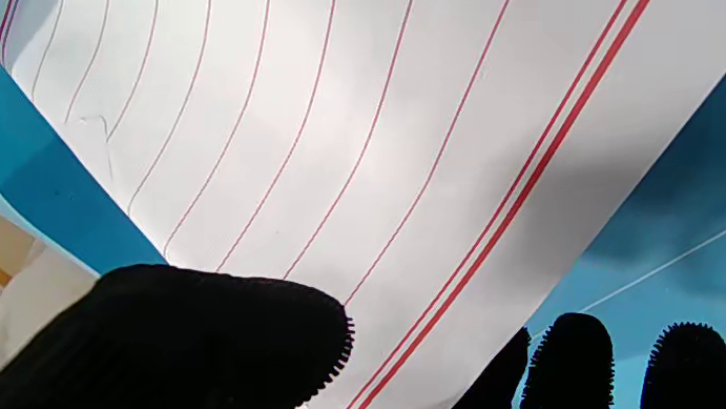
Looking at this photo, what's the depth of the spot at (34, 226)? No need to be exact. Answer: 247 millimeters
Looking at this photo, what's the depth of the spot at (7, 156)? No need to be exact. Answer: 224 millimeters
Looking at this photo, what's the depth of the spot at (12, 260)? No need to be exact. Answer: 532 millimeters
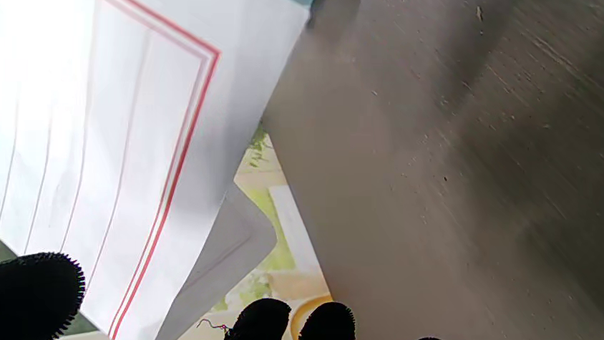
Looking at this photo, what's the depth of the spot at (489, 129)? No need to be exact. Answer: 205 millimeters
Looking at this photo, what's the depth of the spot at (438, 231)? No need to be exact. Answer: 256 millimeters
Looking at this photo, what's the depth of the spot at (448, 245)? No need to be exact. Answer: 248 millimeters
